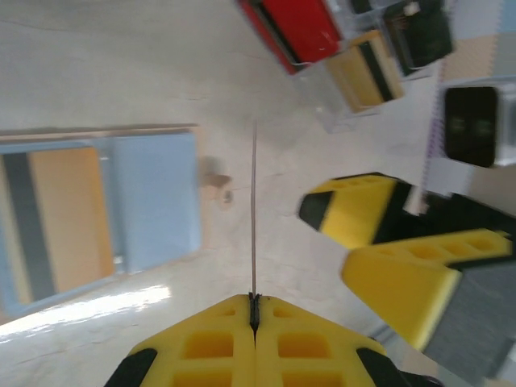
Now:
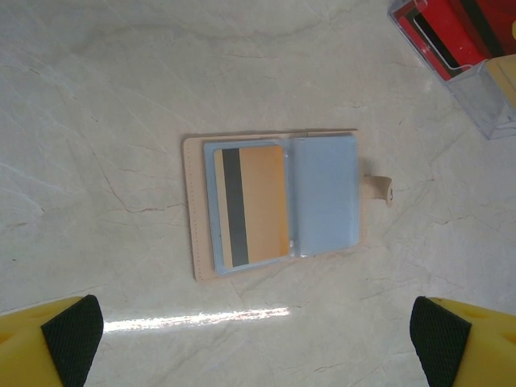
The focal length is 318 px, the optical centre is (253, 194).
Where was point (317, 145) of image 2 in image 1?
[144, 145]
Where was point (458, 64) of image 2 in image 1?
[300, 60]
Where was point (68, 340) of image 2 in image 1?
on the gripper
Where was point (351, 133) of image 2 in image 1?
[189, 129]
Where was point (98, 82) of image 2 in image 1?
out of view
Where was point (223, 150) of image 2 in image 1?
[5, 155]
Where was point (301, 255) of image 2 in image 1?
[133, 271]
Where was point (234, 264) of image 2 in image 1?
[33, 299]
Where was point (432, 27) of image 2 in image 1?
[274, 18]
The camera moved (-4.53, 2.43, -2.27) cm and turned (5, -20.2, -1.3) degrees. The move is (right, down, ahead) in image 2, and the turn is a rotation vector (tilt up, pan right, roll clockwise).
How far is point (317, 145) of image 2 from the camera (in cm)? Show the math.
Match in image 1: (144, 145)
Lens distortion: small
Corrected for the turn = (144, 145) rotated by (-5, 20.2, 1.3) degrees = (261, 174)
Parallax in x = 261 − 317 = -56 px
Pixels from centre = 261 − 253 = 8 px
Depth = (focal length × move right − pixels from centre × move ahead) / parallax = (318 × (-4.53) − 8 × (-2.27)) / (-56) = (-1440.54 − (-18.16)) / (-56) = -1422.38 / (-56) = 25.4 cm
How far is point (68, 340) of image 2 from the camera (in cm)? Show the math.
Match in image 1: it moves with the camera, so can't triangulate
Estimated depth ≈ 7.8 cm
